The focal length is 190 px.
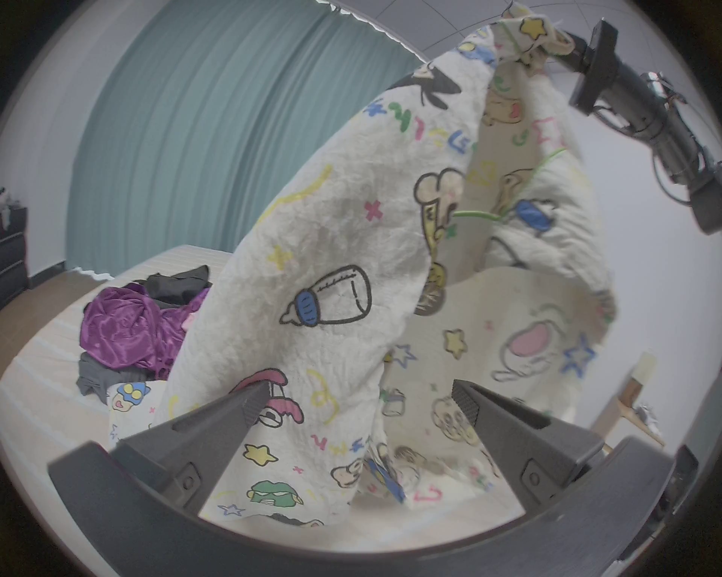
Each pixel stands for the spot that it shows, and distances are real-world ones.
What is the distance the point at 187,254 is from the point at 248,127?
0.98 metres

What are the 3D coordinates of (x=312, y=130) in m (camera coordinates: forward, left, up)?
(1.199, 0.355, 1.190)

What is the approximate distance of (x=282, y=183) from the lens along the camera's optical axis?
1256mm

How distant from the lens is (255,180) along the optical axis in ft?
3.84

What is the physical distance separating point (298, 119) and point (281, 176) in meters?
0.47

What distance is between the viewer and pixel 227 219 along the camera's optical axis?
1.17 m

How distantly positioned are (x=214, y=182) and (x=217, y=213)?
0.22 metres

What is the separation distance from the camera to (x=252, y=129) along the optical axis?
101.5 cm

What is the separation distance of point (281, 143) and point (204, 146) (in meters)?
0.56

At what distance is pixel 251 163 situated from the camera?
1109mm

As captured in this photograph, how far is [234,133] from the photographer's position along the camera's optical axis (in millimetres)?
976

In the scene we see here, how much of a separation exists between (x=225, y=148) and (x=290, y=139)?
1.537 ft

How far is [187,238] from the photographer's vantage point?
3.542 feet

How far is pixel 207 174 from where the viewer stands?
39.55 inches

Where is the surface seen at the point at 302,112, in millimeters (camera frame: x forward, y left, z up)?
(1107, 426, 1312)

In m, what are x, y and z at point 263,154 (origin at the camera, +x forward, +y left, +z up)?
(1.123, 0.677, 0.944)

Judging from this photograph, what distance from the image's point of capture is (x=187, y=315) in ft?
0.86

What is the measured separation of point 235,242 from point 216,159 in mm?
619
